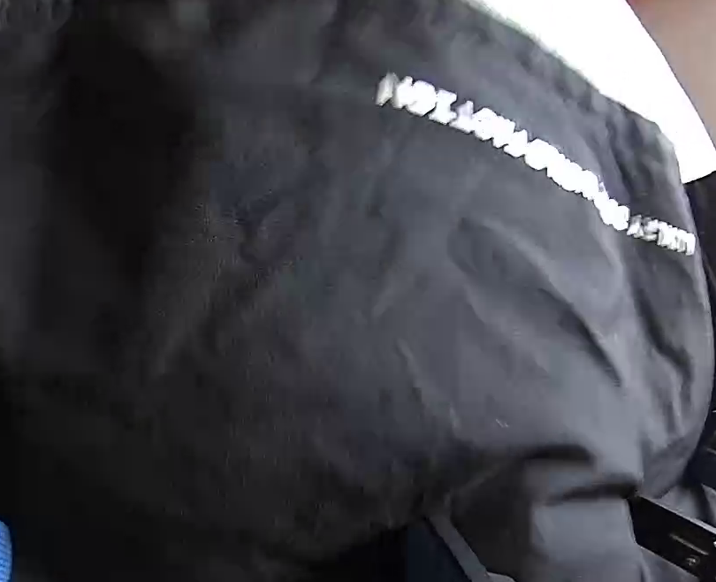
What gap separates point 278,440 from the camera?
0.105 metres

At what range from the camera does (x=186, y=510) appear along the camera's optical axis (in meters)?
0.098

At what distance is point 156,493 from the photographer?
0.319ft

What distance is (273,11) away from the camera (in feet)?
0.424

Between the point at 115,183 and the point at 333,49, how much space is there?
6.5 centimetres

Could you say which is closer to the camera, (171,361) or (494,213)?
(171,361)

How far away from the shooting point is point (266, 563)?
10.2 cm

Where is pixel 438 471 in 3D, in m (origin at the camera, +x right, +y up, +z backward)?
(0.019, -0.039, -0.115)

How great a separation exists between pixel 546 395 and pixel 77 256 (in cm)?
11.4

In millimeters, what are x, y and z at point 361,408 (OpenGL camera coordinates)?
(1, -24, -110)

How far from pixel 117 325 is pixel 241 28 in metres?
0.080

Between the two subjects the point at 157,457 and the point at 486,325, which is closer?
the point at 157,457

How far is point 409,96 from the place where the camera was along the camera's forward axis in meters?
0.135

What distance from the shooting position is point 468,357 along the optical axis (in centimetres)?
12.0

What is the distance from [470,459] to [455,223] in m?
0.054

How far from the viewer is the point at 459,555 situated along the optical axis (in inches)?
3.79

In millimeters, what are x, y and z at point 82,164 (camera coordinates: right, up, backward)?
(-62, 32, -113)

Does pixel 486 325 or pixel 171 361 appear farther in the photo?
pixel 486 325

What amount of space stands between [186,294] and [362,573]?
0.071 meters

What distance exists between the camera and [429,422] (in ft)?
0.373

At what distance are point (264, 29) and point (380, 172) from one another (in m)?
0.047
